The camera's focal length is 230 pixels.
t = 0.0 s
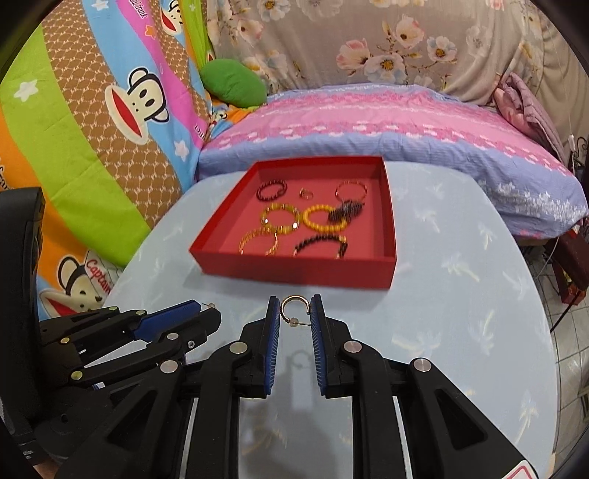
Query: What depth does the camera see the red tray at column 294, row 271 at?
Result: Seen from the camera, the red tray at column 294, row 271 lies at a depth of 24.1 cm.
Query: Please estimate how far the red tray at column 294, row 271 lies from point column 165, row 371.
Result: The estimated distance from point column 165, row 371 to the red tray at column 294, row 271 is 18.7 cm.
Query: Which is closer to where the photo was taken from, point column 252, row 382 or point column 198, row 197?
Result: In the comparison between point column 252, row 382 and point column 198, row 197, the closer to the camera is point column 252, row 382.
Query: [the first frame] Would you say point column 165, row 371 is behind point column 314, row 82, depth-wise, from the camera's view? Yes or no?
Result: no
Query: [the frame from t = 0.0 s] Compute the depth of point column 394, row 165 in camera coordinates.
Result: Relative to the camera, point column 394, row 165 sits at a depth of 41.8 cm.
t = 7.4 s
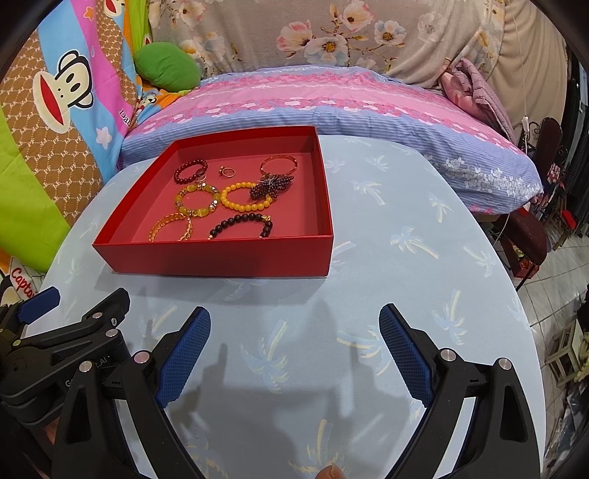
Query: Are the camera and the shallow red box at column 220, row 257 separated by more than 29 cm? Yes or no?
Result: no
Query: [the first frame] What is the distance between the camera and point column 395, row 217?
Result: From the lens, point column 395, row 217 is about 30.9 cm away.
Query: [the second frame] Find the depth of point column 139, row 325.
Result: The camera sees point column 139, row 325 at a depth of 16.8 cm.
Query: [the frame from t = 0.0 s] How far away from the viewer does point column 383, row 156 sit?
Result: From the lens, point column 383, row 156 is about 45.9 cm away.
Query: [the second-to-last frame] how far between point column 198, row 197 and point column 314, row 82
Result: The actual distance between point column 198, row 197 and point column 314, row 82 is close to 99.4 cm.
